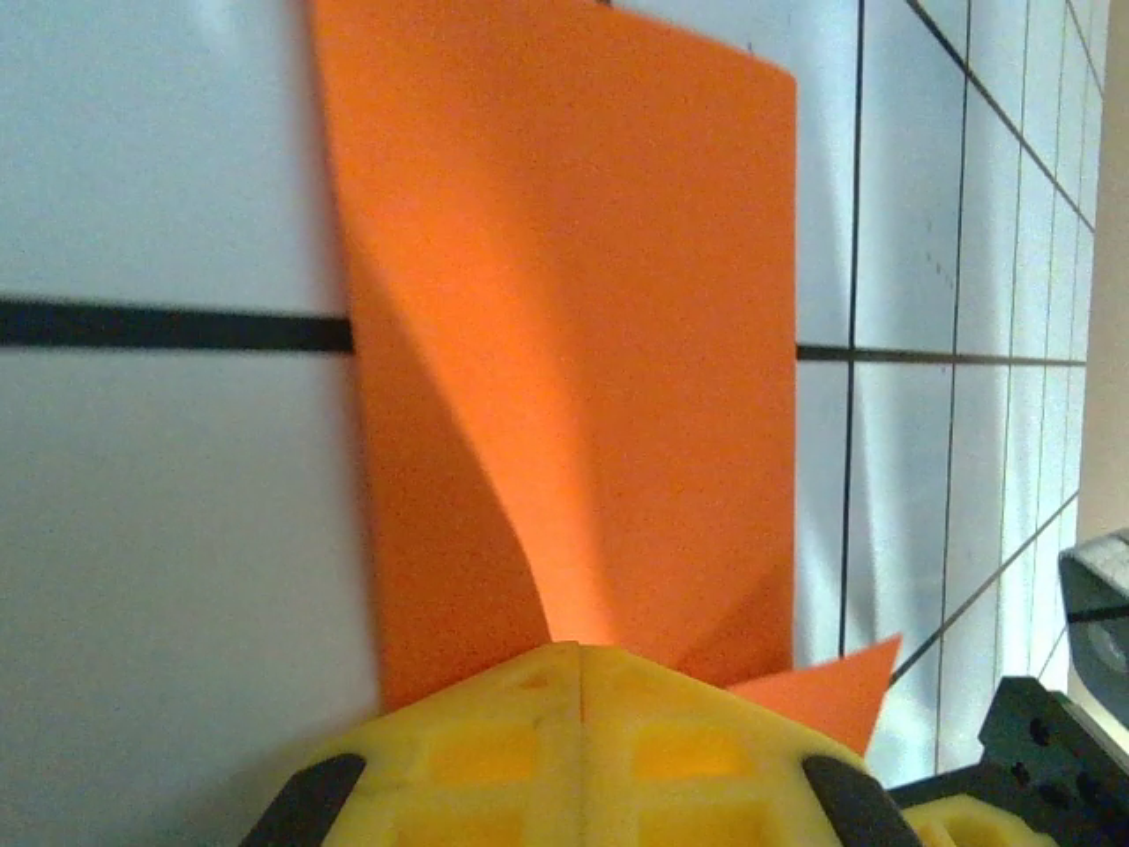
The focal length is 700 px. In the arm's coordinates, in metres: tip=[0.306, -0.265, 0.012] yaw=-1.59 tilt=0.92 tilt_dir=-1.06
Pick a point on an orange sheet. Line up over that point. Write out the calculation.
Orange sheet: at (567, 172)
Spot straight below the gripper: (542, 671)
Error right in the image ≈ 0.003 m
Error up in the image ≈ 0.068 m
Image right, in the arm's axes = (cos(yaw), sin(yaw)) = (cos(-1.59), sin(-1.59)) = (-0.019, -1.000)
Image up, in the arm's axes = (-sin(yaw), cos(yaw)) = (1.000, -0.019)
Move = error right × image right + error up × image up = 0.003 × (-0.019, -1.000) + 0.068 × (1.000, -0.019) = (0.068, -0.004) m
New position = tip + move = (0.306, -0.265) + (0.068, -0.004) = (0.374, -0.269) m
Length of the move = √(0.068² + (-0.004)²) = 0.068 m
Already lined up (within 0.02 m)? 0.068 ≥ 0.02, so no
